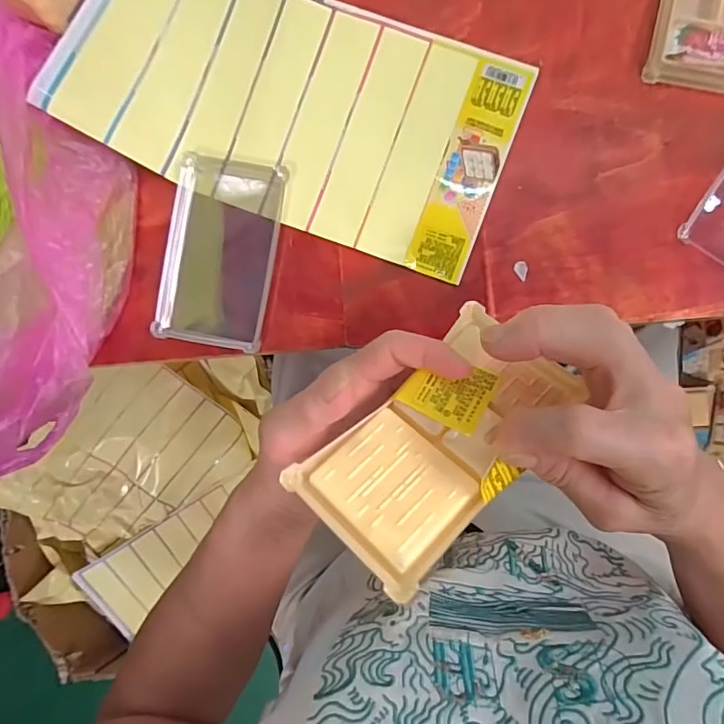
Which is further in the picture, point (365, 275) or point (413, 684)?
point (365, 275)

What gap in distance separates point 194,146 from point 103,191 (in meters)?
0.08

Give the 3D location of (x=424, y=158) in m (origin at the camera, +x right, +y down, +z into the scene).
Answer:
(0.050, -0.154, 0.389)

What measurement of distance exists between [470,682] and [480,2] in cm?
46.1

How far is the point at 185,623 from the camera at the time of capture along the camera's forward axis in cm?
29.9

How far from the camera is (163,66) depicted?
0.42 metres

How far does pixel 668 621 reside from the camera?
0.23m

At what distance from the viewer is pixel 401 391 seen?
25.2cm

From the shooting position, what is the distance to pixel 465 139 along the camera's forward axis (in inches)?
15.21

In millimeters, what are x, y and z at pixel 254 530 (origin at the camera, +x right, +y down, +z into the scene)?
(-60, 97, 287)

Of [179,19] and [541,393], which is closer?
[541,393]

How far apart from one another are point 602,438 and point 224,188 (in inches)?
13.64

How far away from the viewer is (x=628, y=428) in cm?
17.4

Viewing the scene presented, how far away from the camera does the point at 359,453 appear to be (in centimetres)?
23.7

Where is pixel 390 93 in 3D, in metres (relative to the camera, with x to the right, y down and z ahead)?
(0.024, -0.205, 0.399)

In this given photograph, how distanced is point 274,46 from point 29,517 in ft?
2.69

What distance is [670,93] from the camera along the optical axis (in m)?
0.37

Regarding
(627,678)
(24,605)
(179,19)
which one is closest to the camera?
(627,678)

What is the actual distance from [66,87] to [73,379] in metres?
0.21

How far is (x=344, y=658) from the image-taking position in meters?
0.23

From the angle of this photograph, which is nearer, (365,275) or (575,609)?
(575,609)

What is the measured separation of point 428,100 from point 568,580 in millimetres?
357

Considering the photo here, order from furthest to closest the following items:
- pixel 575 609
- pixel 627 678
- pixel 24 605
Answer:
1. pixel 24 605
2. pixel 575 609
3. pixel 627 678
